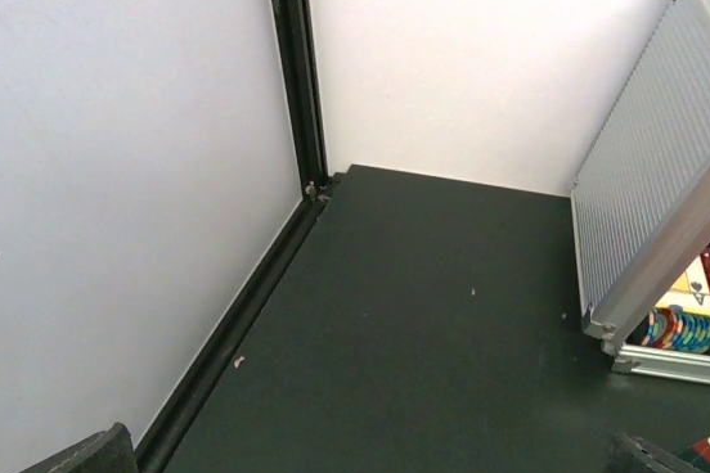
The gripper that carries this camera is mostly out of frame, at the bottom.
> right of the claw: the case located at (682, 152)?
Yes.
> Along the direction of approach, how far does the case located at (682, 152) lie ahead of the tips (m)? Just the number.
0.250
